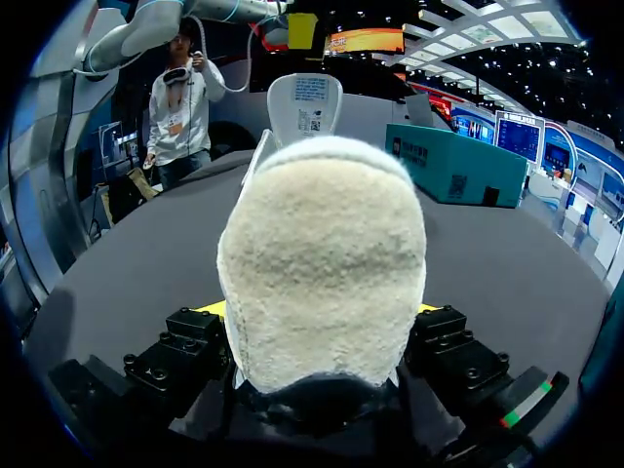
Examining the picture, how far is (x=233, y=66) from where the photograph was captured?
6.469 ft

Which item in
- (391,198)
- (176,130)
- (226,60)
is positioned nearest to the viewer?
(391,198)

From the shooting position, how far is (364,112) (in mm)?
2262

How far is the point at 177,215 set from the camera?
0.929 feet

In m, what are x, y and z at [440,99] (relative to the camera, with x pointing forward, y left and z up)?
(3.753, -3.060, 3.079)

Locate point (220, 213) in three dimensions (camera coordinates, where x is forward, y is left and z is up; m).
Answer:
(0.295, 0.147, 0.018)

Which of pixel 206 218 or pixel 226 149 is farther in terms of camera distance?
pixel 226 149

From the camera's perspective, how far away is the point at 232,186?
0.407 meters

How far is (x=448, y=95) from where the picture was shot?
3.671 metres

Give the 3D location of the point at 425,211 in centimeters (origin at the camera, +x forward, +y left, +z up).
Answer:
(31.4, -18.4, 2.3)

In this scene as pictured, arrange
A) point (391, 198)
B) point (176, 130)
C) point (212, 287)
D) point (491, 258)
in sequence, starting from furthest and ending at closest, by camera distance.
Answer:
point (176, 130) > point (491, 258) > point (212, 287) > point (391, 198)

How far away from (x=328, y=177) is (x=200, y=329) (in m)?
0.072

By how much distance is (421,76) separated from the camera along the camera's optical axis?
3.586 meters

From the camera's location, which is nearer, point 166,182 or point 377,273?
point 377,273

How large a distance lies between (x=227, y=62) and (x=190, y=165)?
80.06 inches

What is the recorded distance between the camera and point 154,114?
0.851m

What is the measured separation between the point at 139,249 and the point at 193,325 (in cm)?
22.8

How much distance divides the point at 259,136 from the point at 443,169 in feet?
7.824

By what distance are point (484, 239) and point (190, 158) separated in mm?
1354

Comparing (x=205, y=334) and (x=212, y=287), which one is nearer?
(x=205, y=334)

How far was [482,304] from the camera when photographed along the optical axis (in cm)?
13.5

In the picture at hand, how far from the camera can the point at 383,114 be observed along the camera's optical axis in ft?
7.485

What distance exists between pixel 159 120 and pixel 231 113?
147.9 centimetres
